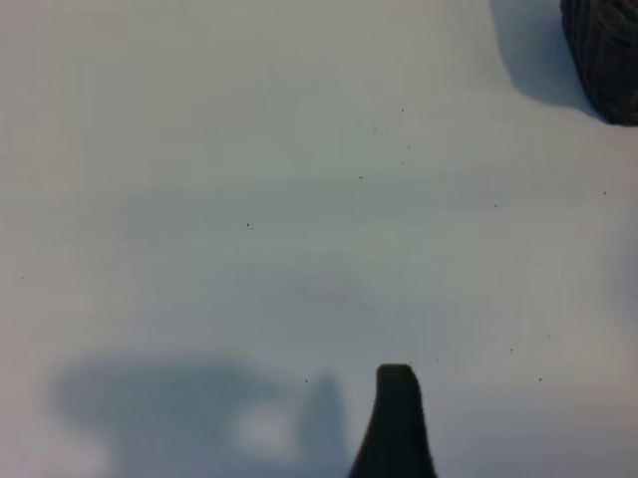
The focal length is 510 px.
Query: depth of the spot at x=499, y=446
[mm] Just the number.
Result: 270
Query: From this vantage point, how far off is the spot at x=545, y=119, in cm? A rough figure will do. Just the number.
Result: 34
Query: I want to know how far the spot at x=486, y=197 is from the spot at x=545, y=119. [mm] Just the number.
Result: 72
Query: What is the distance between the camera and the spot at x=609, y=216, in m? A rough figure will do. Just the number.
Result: 0.32
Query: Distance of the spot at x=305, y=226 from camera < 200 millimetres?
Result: no
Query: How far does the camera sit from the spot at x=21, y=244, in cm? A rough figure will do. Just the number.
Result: 31
